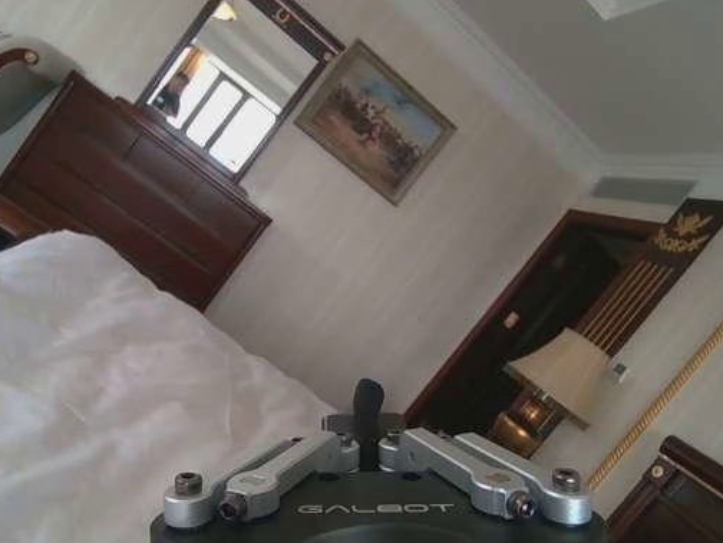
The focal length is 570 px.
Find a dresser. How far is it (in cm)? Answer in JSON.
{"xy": [98, 170], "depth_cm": 275.7}
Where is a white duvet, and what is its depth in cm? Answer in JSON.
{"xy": [46, 387], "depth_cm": 71.3}
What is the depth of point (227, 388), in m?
1.116
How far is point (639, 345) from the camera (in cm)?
257.8
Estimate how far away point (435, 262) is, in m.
3.673
